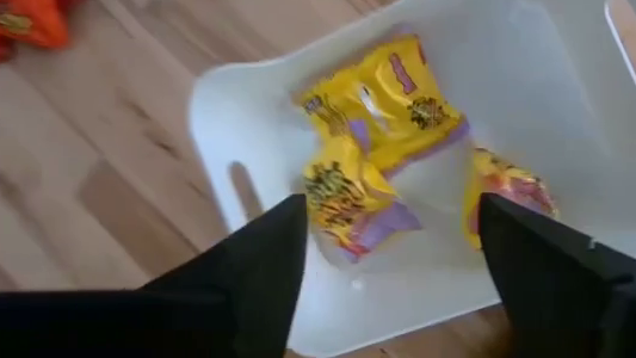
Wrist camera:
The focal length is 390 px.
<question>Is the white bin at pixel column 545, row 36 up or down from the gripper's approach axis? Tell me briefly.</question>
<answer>Go up.</answer>
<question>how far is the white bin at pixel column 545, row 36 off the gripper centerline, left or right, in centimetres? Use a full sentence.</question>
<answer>For the fingers to line up with the white bin at pixel column 545, row 36, the hand should shift 9.5 cm to the right.</answer>
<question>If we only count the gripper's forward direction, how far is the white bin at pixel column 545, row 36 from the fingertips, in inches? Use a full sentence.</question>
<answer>The fingertips would draw level with the white bin at pixel column 545, row 36 after a forward move of 5.2 in.</answer>
